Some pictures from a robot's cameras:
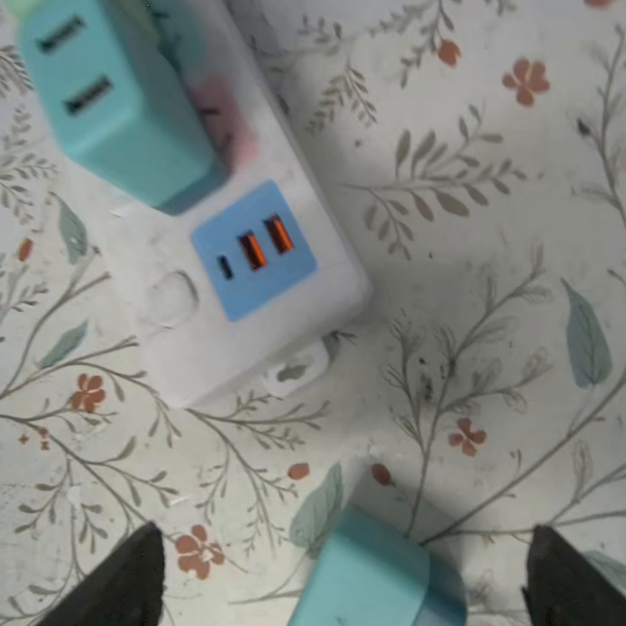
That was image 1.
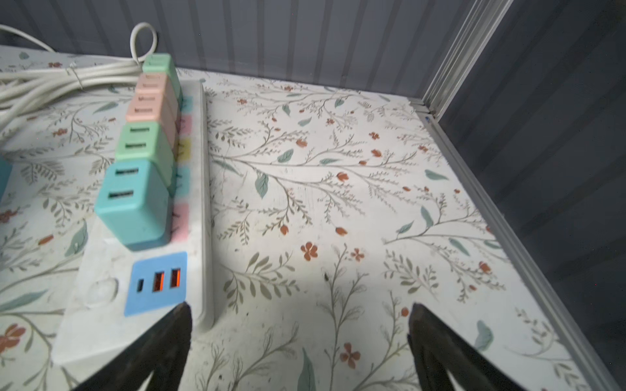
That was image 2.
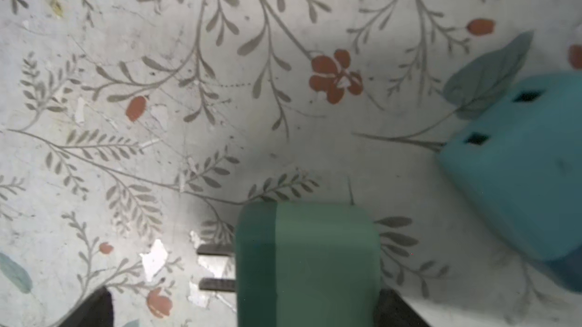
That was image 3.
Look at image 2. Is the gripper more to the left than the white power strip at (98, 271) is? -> no
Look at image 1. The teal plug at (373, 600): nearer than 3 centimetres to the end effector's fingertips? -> no
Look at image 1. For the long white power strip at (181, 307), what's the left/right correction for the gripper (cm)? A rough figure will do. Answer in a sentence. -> Taken left-right from the claw, the long white power strip at (181, 307) is located 5 centimetres to the left.
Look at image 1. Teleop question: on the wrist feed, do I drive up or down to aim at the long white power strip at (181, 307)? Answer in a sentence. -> In the wrist camera frame, the gripper points at the long white power strip at (181, 307) by going up.
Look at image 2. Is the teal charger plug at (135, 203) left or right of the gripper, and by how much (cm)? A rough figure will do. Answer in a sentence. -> With respect to the gripper tips, the lateral displacement of the teal charger plug at (135, 203) is 9 centimetres to the left.
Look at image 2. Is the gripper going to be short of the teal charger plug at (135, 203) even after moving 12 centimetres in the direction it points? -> no
